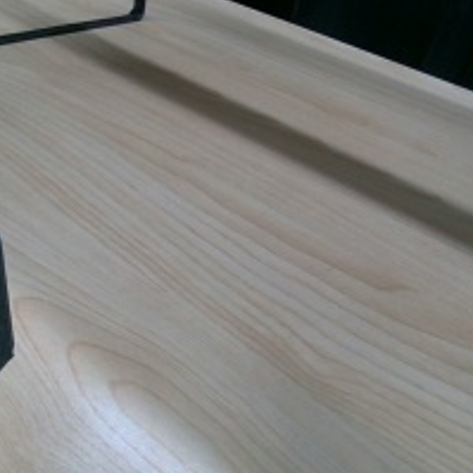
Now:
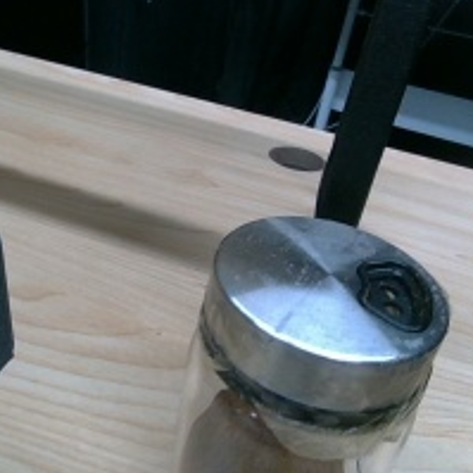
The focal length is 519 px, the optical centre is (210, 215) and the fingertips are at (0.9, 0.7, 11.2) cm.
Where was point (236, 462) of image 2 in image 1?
out of view
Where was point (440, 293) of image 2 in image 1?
out of view
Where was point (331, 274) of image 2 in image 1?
out of view
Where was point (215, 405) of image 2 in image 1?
out of view
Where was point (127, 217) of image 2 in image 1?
[451, 215]
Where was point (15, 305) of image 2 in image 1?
[367, 293]
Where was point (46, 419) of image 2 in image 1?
[446, 436]
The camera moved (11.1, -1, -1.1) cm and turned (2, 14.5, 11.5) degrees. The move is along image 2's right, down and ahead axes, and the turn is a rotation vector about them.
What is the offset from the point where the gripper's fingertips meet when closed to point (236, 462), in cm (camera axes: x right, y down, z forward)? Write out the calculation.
Same point in image 1: out of view, so can't triangulate
Depth by eye ≈ 12.3 cm
Right of the camera = (x − centre x) × depth / focal length = (236 − 210) × 12.3 / 519 = 0.6 cm
Down from the camera = (y − centre y) × depth / focal length = (462 − 215) × 12.3 / 519 = 5.9 cm
From the fingertips = (right, down, depth) − fingertips = (0.6, 5.9, 12.3) − (0.9, 0.7, 11.2) = (-0.3, 5.2, 1.1) cm
Between the fingers? no
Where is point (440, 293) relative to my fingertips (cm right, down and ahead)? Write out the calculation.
Same point in image 1: out of view, so can't triangulate
Depth by eye ≈ 12.0 cm
Right of the camera = (x − centre x) × depth / focal length = (440 − 210) × 12.0 / 519 = 5.3 cm
Down from the camera = (y − centre y) × depth / focal length = (293 − 215) × 12.0 / 519 = 1.8 cm
From the fingertips = (right, down, depth) − fingertips = (5.3, 1.8, 12.0) − (0.9, 0.7, 11.2) = (4.4, 1.1, 0.8) cm
Between the fingers? maybe
